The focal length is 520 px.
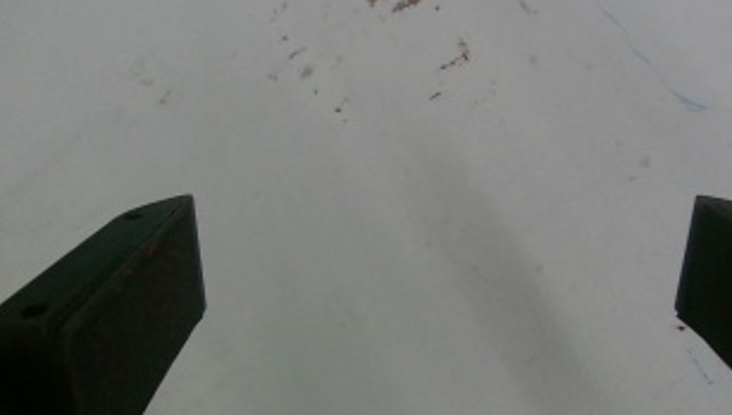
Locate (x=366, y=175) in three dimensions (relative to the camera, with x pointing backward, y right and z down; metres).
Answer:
(-0.213, 0.000, -0.013)

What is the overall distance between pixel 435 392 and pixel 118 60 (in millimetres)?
204

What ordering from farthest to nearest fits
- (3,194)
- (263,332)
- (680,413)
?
(3,194), (263,332), (680,413)

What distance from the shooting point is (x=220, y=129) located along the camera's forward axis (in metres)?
0.229

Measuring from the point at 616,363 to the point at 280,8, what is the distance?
0.198m

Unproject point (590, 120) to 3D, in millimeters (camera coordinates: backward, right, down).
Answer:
(-195, 87, -34)

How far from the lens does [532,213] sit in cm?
19.6

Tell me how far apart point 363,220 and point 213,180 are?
0.228 ft

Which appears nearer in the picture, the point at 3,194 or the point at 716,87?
the point at 716,87

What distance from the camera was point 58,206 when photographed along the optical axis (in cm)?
24.5

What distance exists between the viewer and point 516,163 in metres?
0.199

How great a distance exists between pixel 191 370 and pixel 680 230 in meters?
0.200

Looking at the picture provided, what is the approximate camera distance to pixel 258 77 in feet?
0.747

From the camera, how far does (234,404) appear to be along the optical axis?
0.217 m

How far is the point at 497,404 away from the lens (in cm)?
19.3

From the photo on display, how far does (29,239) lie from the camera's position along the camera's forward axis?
0.247 metres

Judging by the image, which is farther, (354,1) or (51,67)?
(51,67)

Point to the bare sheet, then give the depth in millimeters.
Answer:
(423, 258), 204 millimeters
